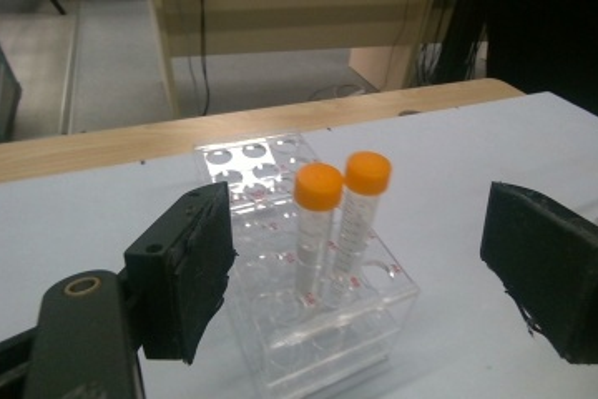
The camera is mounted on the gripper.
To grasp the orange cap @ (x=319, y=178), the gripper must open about 0.8 in.
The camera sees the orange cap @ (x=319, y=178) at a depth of 6.0 in.
